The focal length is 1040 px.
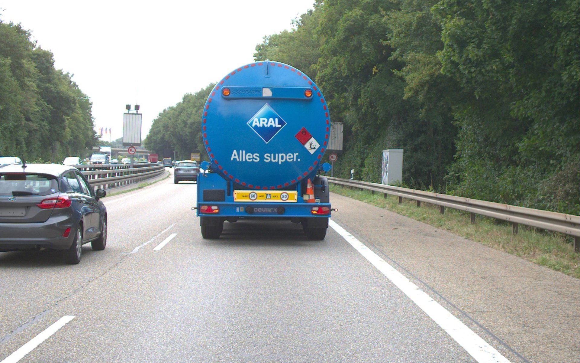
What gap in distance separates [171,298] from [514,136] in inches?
938

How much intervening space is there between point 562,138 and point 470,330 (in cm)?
2060

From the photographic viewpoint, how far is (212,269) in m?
14.9

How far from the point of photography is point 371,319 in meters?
10.2

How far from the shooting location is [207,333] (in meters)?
9.18

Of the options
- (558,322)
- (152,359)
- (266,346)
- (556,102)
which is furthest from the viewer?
(556,102)

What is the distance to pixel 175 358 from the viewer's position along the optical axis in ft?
26.5

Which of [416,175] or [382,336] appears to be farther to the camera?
[416,175]

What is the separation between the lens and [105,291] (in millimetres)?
12097

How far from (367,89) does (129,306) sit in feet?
140

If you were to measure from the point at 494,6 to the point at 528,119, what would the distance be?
915 cm

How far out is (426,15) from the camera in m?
34.9

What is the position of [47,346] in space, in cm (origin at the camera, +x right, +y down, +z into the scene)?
(-196, 137, 847)

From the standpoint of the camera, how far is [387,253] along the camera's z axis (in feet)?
58.6

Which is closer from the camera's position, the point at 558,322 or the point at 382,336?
the point at 382,336

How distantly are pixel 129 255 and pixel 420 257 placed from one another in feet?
15.6

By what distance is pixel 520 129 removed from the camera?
3370cm

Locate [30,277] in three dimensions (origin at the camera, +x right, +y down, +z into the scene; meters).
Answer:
(-3.38, 1.29, 13.58)

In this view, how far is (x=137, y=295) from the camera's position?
11743mm

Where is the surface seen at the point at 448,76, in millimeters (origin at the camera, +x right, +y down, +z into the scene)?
(5176, -3260, 33382)

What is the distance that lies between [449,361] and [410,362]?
36cm

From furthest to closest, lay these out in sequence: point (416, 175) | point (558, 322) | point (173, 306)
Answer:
point (416, 175) → point (173, 306) → point (558, 322)

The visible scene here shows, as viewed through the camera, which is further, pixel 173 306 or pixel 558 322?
pixel 173 306
